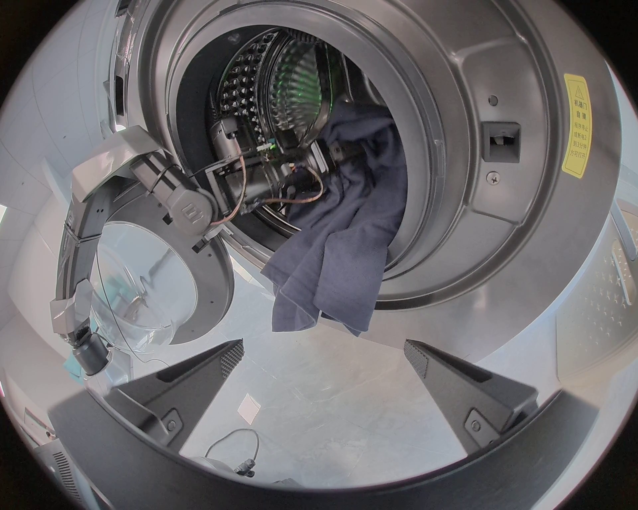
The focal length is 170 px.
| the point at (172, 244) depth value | 10.3 in |
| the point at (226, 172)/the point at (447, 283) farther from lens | The point at (226, 172) |
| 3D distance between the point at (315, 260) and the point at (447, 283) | 5.5 in |
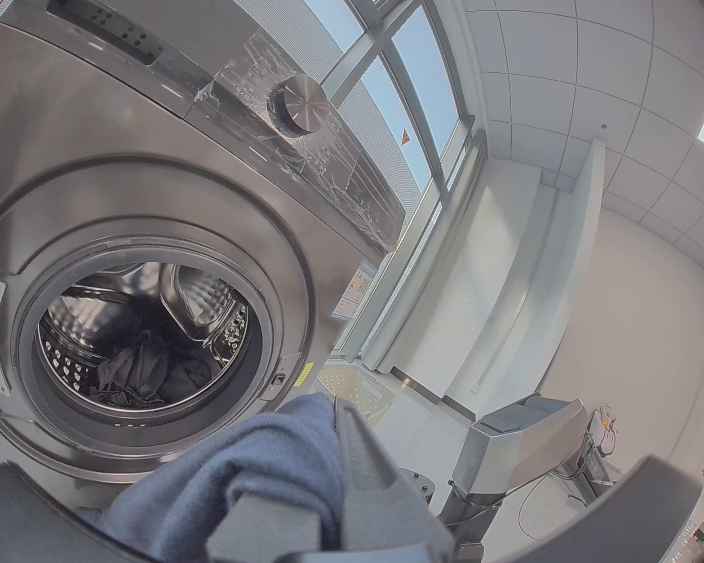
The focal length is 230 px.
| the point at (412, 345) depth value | 95.1 in |
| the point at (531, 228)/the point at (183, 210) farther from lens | The point at (531, 228) |
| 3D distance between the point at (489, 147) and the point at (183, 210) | 127.9 in |
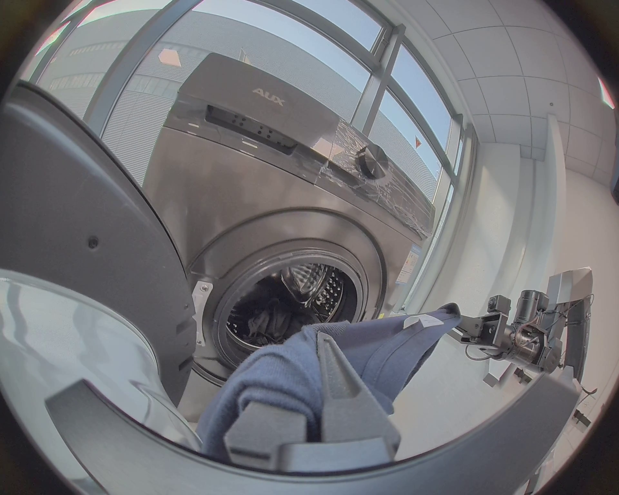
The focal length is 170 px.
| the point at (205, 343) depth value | 9.5 in |
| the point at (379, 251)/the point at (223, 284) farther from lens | The point at (379, 251) |
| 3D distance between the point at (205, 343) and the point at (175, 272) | 7.7 in |
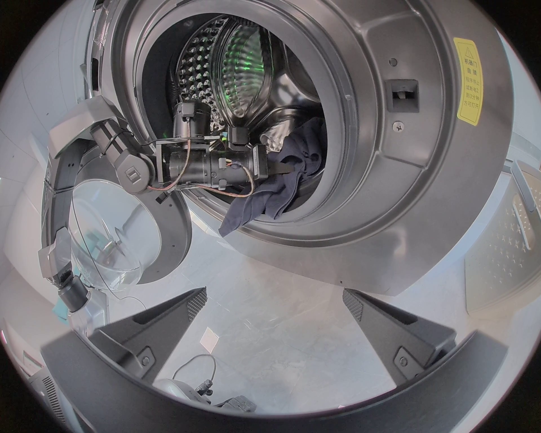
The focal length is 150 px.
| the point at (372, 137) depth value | 3.3 in |
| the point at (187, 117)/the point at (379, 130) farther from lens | The point at (187, 117) |
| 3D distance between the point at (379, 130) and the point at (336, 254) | 8.1 in |
